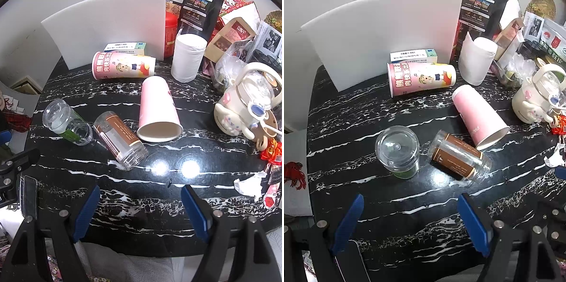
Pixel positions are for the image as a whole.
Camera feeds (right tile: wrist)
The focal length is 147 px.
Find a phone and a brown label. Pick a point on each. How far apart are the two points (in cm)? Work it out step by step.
Phone: pixel (354, 266), depth ≈ 25.0 cm
Brown label: pixel (452, 162), depth ≈ 26.7 cm
Gap in the image plane ≈ 33.2 cm
Depth gap = 26.7 - 25.0 = 1.7 cm
Straight-line distance = √(gap in the image plane² + depth gap²) = √(33.2² + 1.7²) = 33.2 cm
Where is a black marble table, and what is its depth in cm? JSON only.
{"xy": [371, 214], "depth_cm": 29.5}
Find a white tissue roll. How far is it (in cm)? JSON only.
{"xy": [476, 60], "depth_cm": 30.1}
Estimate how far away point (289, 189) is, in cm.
60.2
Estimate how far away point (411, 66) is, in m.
0.31
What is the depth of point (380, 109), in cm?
37.0
